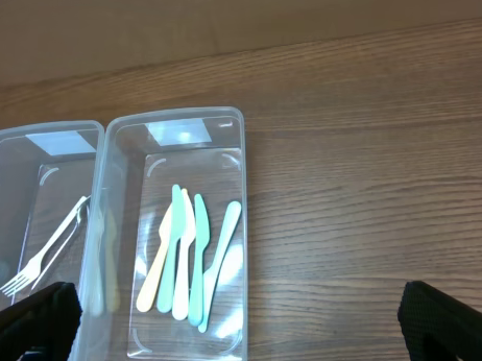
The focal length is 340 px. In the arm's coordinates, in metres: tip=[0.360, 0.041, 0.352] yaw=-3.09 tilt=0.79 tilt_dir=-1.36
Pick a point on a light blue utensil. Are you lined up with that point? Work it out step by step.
Light blue utensil: at (232, 216)
Where the gripper would land, going straight down: (280, 297)
Error right in the image: about -0.063 m
Error up in the image: about 0.105 m
Image right, in the arm's axes = (cos(yaw), sin(yaw)) = (cos(-3.09), sin(-3.09)) = (-0.999, -0.052)
Image up, in the arm's axes = (-sin(yaw), cos(yaw)) = (0.052, -0.999)
Move = error right * image right + error up * image up = -0.063 * (-0.999, -0.052) + 0.105 * (0.052, -0.999) = (0.068, -0.102) m
Target = tip + move = (0.360, 0.041) + (0.068, -0.102) = (0.428, -0.061) m
Length of the move = sqrt(0.068^2 + (-0.102)^2) = 0.123 m
Lined up (within 0.02 m)? 0.123 >= 0.02, so no
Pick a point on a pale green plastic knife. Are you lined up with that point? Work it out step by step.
Pale green plastic knife: at (167, 284)
Where the gripper would land, going straight down: (280, 297)
Error right in the image: about -0.150 m
Error up in the image: about 0.016 m
Image right, in the arm's axes = (cos(yaw), sin(yaw)) = (cos(-3.09), sin(-3.09)) = (-0.999, -0.052)
Image up, in the arm's axes = (-sin(yaw), cos(yaw)) = (0.052, -0.999)
Move = error right * image right + error up * image up = -0.150 * (-0.999, -0.052) + 0.016 * (0.052, -0.999) = (0.151, -0.008) m
Target = tip + move = (0.360, 0.041) + (0.151, -0.008) = (0.511, 0.033) m
Length of the move = sqrt(0.151^2 + (-0.008)^2) = 0.151 m
Lined up (within 0.02 m)? 0.151 >= 0.02, so no
